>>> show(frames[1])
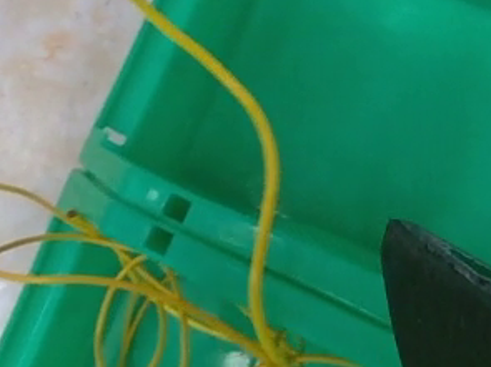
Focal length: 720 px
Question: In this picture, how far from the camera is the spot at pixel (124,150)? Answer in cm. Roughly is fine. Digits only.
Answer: 24

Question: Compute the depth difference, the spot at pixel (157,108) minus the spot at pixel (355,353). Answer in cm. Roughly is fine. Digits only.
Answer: 6

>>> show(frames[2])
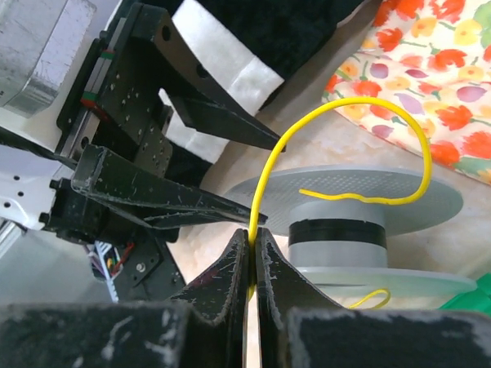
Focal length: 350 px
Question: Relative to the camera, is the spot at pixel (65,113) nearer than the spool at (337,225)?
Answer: Yep.

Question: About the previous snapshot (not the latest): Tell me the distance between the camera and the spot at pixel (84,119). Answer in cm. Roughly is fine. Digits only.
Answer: 29

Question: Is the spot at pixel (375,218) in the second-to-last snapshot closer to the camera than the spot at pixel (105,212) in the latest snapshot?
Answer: Yep.

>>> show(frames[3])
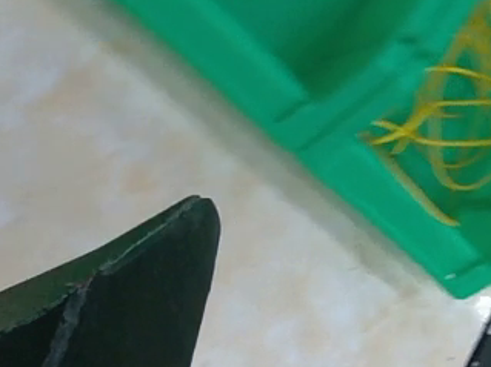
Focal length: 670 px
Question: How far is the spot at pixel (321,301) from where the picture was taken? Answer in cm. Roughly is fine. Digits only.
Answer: 34

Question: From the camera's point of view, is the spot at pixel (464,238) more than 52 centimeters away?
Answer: Nope.

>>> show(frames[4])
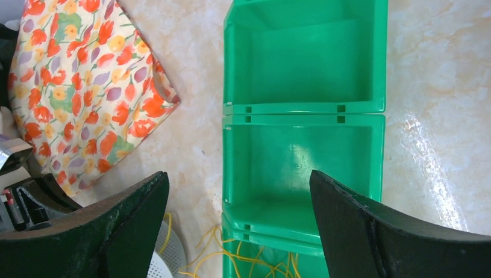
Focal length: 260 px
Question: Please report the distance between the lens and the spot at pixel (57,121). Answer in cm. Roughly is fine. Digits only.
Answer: 50

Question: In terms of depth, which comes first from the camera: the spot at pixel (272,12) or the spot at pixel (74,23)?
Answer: spot at pixel (272,12)

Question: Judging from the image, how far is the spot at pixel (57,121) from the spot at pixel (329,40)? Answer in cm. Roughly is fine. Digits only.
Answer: 51

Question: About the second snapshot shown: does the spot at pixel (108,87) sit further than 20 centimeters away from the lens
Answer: Nope.

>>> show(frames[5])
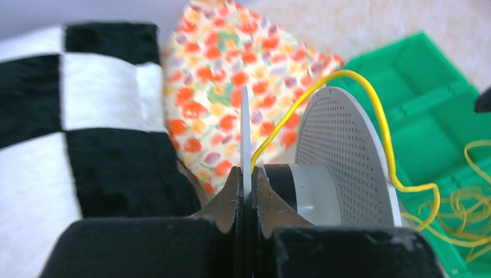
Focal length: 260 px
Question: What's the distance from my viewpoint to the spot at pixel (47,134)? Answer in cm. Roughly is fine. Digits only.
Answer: 30

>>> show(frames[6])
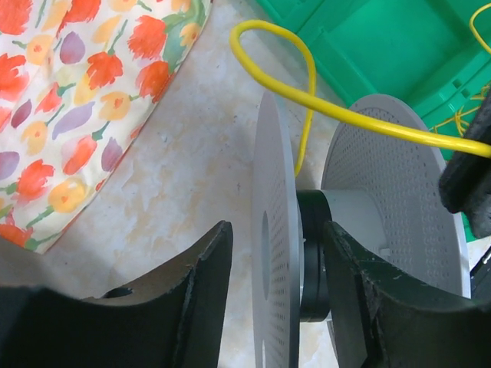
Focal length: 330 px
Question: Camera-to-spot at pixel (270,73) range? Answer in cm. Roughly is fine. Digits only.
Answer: 31

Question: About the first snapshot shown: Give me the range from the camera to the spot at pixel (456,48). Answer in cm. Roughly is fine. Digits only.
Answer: 26

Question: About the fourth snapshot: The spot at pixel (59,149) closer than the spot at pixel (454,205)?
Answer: Nope.

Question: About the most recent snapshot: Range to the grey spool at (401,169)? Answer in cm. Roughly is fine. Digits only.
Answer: 15

